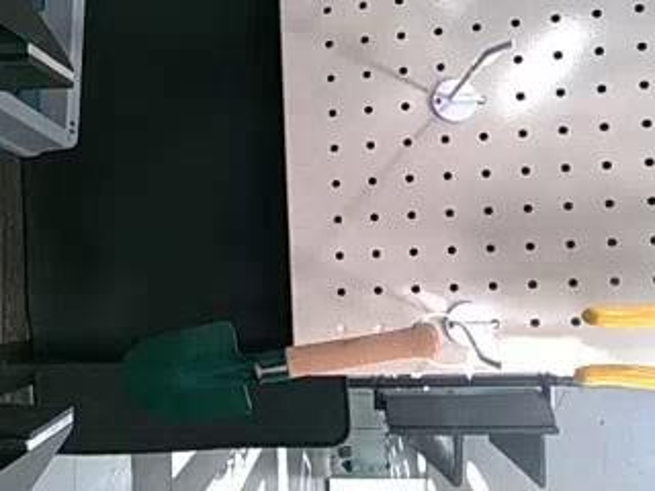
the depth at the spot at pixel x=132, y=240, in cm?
~38.2 centimetres
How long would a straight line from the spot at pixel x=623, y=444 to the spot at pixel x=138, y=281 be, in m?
~1.852 metres
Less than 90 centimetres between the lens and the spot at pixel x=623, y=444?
No
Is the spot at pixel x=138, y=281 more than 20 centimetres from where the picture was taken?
Yes
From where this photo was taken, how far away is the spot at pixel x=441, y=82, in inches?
~14.0 inches
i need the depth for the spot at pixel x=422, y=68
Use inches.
~14.1 inches
